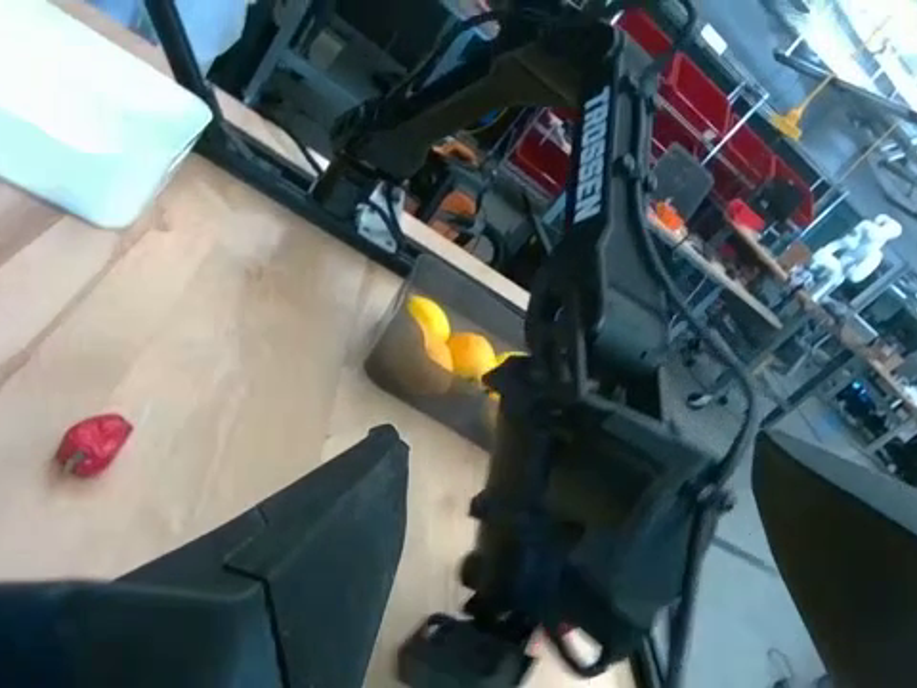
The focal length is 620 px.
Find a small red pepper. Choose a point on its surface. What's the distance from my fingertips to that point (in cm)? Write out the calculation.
Where the fingertips would meet: at (584, 453), depth ≈ 10.9 cm
Small red pepper: at (92, 440), depth ≈ 32.8 cm
Forward = object depth − fingertip depth = 32.8 − 10.9 = 21.9 cm
Right of the fingertips ≈ -24.2 cm
Down from the fingertips ≈ 3.1 cm
Straight-line distance = √(forward² + right² + down²) = √(21.9² + (-24.2)² + 3.1²) = 32.8 cm
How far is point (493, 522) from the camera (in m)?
0.34
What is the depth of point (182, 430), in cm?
39.9
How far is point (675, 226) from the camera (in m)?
3.63
